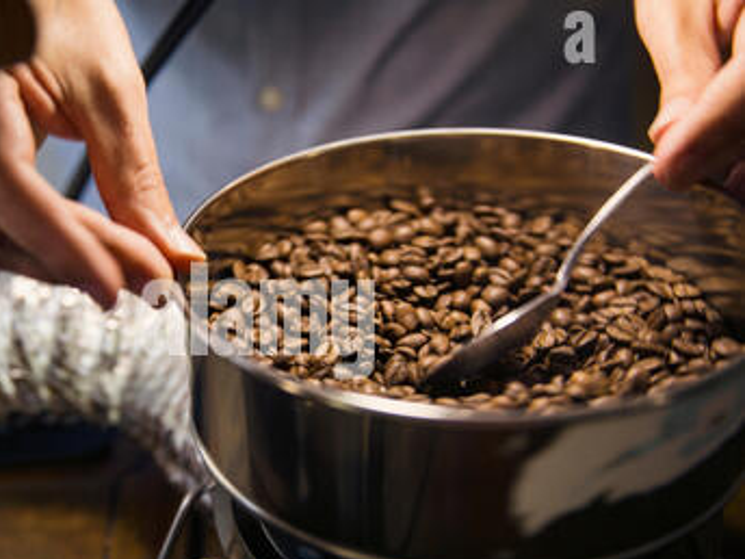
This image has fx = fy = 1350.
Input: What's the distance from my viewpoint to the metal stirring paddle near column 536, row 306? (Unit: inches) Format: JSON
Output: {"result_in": 17.9}
